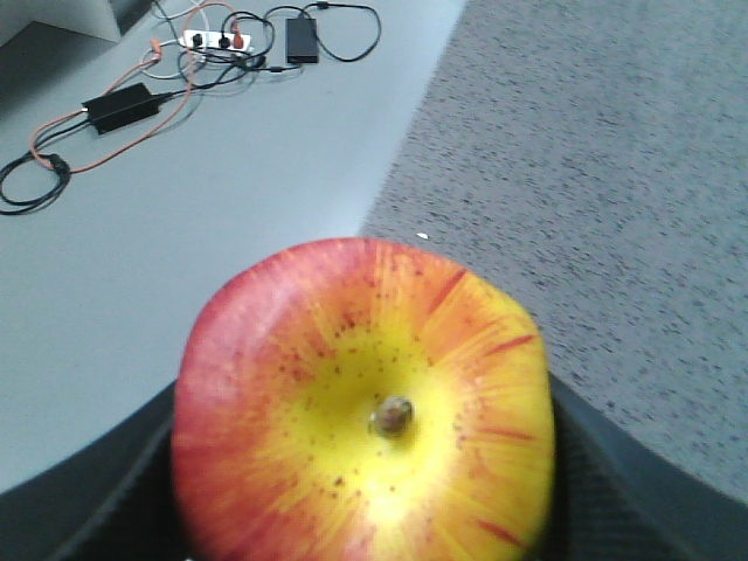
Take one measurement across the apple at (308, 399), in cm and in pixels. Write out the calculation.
Actual size ~ 5.9 cm
Edges: (175, 399), (549, 399)
Size in pixels = 549 - 175 = 374 px
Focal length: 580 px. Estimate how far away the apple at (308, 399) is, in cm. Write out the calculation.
Distance from the camera = focal length * actual size / size in pixels = 580 * 5.9 / 374 = 9.1 cm
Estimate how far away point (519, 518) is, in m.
0.08
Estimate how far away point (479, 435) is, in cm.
8.8
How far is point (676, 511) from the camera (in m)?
0.07
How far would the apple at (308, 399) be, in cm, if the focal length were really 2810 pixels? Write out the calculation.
Distance from the camera = focal length * actual size / size in pixels = 2810 * 5.9 / 374 = 44.3 cm
